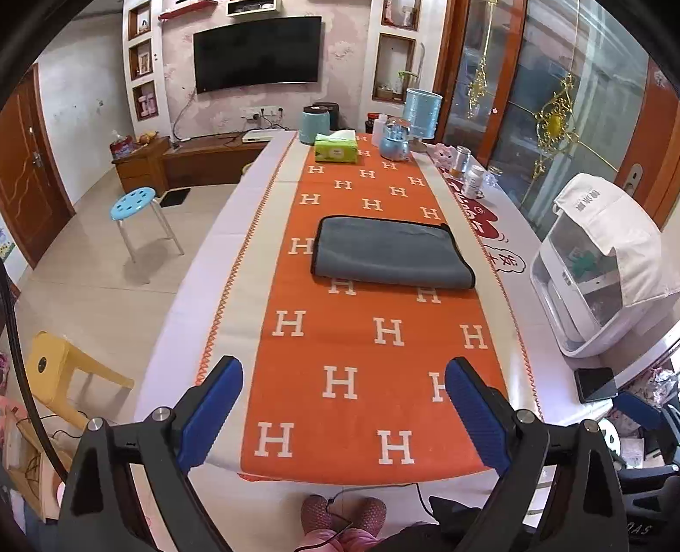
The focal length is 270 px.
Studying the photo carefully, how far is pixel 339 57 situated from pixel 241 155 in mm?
1168

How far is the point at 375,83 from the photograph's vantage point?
177.8cm

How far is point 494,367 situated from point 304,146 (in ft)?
2.918

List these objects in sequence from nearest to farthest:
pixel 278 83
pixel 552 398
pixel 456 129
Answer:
pixel 552 398 < pixel 456 129 < pixel 278 83

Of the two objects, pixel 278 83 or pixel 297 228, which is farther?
pixel 278 83

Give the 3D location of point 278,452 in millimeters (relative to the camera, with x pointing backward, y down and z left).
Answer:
(-262, 211, 75)

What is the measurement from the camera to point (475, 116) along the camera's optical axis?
1.067 meters

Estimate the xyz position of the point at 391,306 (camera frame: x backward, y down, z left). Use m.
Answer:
(-0.426, 0.050, -0.083)

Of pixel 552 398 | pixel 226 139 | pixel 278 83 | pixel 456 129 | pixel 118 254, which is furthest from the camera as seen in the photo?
pixel 226 139

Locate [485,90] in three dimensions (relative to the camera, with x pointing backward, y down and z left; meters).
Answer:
(-0.919, -0.916, -0.704)

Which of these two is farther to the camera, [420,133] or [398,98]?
[398,98]

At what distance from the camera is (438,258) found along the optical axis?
1.620ft

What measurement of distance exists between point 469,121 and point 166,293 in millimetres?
1958

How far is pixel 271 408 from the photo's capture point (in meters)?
0.302

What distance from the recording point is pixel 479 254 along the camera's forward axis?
0.543 m

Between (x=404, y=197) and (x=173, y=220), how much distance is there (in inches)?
72.55

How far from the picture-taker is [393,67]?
1.691 metres

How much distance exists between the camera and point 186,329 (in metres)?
0.366

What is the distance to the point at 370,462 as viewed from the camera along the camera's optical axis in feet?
0.858

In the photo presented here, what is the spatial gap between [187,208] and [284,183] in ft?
5.417

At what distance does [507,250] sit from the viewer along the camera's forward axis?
0.572m

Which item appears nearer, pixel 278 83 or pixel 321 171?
pixel 321 171

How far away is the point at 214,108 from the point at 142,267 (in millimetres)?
1583
